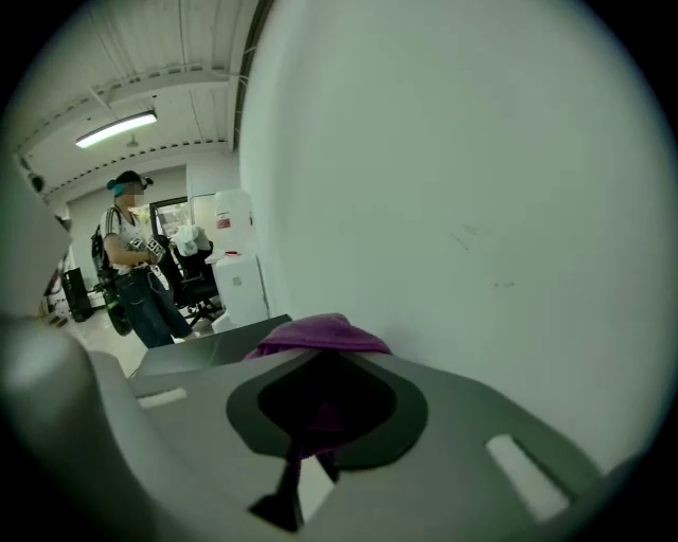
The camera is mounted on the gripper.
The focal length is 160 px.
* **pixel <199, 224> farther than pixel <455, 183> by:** 244.2 centimeters
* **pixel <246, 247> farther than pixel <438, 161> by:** 97.9 centimeters
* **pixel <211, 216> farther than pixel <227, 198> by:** 171.3 centimeters
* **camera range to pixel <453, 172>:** 8.6 centimeters
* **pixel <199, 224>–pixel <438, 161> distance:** 383.9 centimeters
